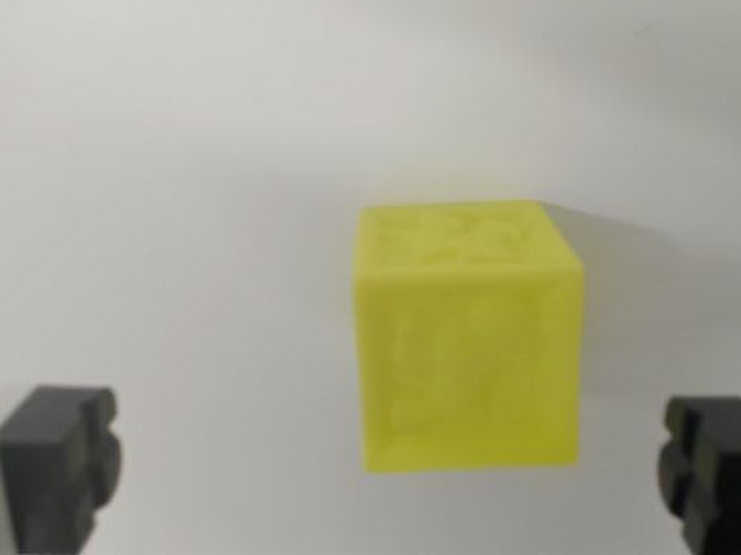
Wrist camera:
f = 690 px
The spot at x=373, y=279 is 46 millimeters above the table.
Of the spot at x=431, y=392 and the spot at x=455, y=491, the spot at x=431, y=392 is higher.
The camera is 202 millimeters above the table.
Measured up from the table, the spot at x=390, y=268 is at 43 millimeters.
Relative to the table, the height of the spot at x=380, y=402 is 45 millimeters.
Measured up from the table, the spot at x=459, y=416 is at 45 millimeters.
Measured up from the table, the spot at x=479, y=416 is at 45 millimeters.
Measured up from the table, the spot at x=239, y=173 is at 0 millimeters.
